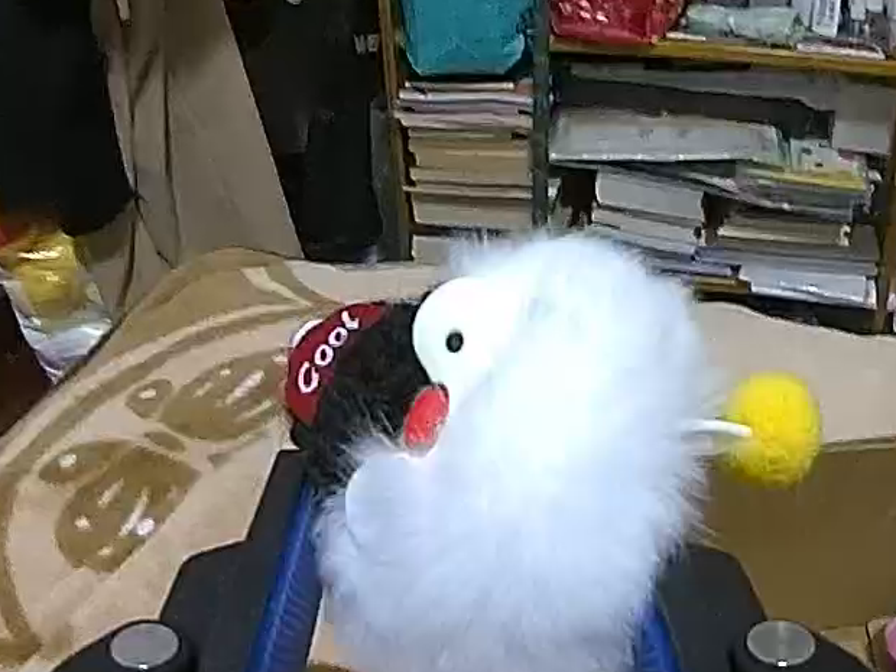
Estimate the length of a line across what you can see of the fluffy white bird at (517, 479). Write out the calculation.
Actual size ≈ 3.2 cm
Edges: (407, 429), (672, 550)
Size in pixels = √((672 − 407)² + (550 − 429)²) = 291 px
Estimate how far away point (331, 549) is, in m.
0.097
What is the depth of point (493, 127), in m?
1.110
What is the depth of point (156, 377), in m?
0.534
